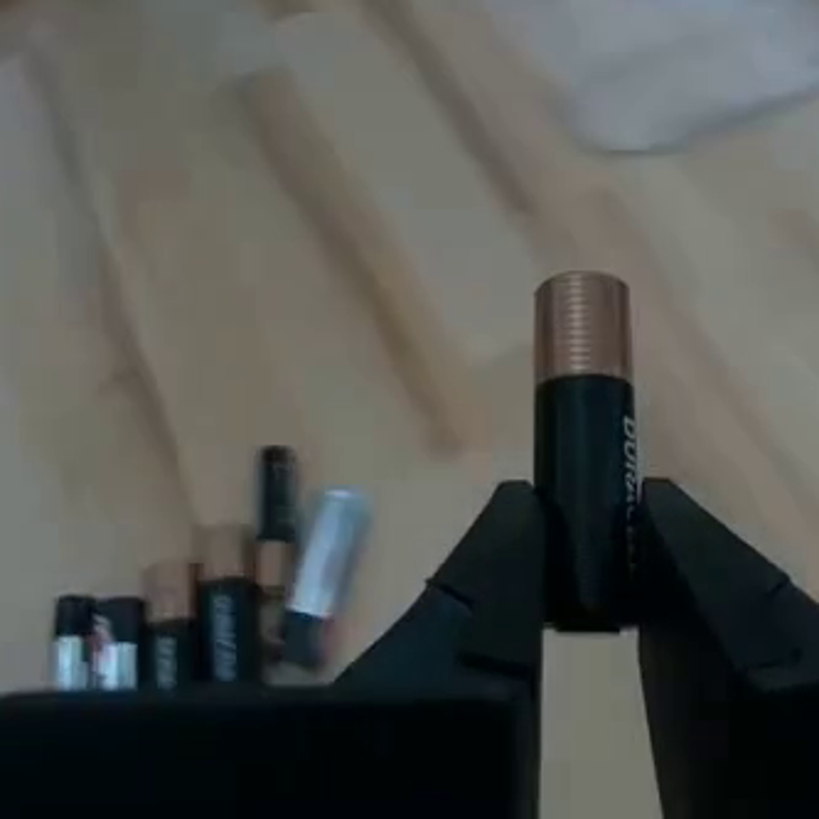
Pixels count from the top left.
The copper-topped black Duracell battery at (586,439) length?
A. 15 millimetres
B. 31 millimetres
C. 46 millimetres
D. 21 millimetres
C.

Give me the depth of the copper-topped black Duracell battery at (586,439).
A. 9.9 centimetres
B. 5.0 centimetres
A.

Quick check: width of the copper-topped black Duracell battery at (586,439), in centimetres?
1.3 centimetres.

